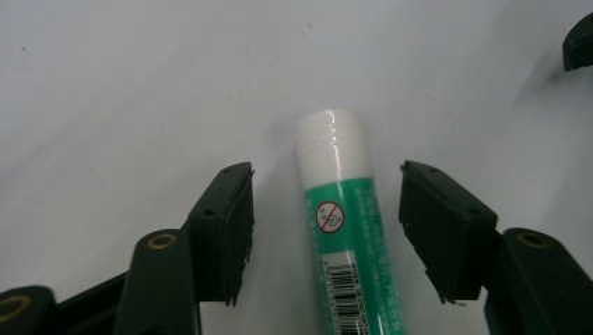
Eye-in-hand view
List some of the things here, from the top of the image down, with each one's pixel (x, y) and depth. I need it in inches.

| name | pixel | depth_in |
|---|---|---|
| black plastic object | [452, 232] | 3.3 |
| black plastic object | [172, 271] | 2.6 |
| green glue stick | [360, 295] | 3.6 |

